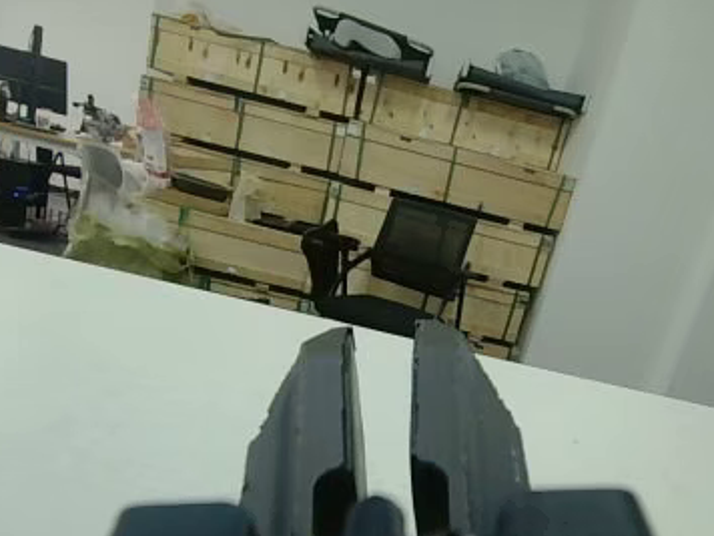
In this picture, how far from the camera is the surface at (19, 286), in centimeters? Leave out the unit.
60.7
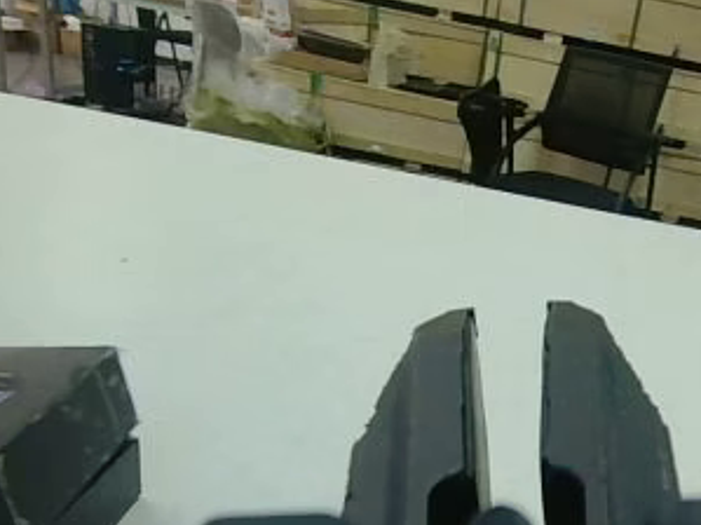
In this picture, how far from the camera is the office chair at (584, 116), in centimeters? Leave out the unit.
250.7
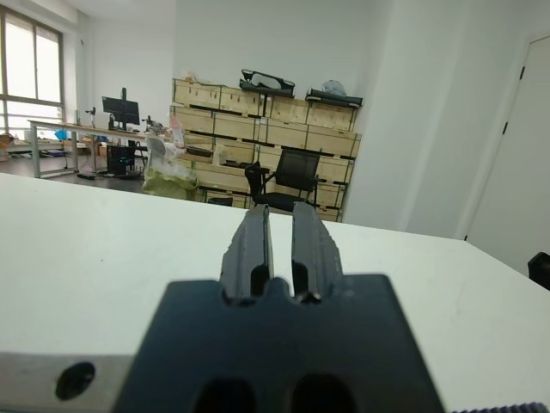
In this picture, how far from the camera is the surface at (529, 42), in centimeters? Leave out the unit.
210.4
